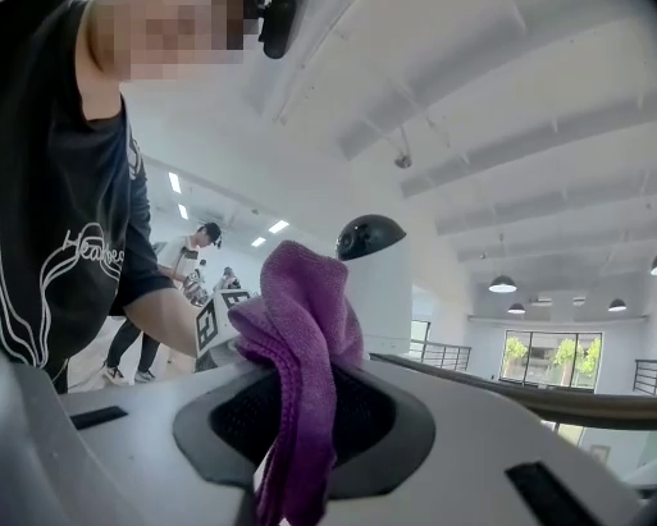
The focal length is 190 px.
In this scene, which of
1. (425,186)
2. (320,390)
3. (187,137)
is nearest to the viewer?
(320,390)

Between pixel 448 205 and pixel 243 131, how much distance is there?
426.4cm

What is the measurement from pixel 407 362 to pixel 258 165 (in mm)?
2814

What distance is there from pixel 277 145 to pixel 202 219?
18.194 ft

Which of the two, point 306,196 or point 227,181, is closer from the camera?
point 227,181

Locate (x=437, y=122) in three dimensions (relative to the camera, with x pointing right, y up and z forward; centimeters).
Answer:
(164.1, 204.6, 230.4)

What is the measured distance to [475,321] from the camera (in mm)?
6168

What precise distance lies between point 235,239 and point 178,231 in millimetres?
2245

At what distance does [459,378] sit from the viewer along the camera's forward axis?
529 millimetres

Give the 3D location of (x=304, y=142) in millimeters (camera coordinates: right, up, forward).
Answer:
(-365, 1962, 2828)

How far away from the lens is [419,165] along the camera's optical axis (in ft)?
10.707

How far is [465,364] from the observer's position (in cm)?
600.5

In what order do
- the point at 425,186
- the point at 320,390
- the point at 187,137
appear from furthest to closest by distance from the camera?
the point at 425,186 → the point at 187,137 → the point at 320,390

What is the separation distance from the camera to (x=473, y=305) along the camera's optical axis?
20.977 ft

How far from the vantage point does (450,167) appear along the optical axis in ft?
10.057

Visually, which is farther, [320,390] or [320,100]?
[320,100]

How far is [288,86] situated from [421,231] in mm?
4172

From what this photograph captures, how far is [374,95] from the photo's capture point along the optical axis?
6.864 feet

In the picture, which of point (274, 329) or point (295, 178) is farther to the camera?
point (295, 178)

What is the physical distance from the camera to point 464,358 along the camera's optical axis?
240.61 inches

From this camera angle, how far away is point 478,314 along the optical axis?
19.695 ft

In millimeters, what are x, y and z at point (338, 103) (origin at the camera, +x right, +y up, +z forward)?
(190, 2246, 2268)

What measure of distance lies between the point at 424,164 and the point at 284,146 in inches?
98.65
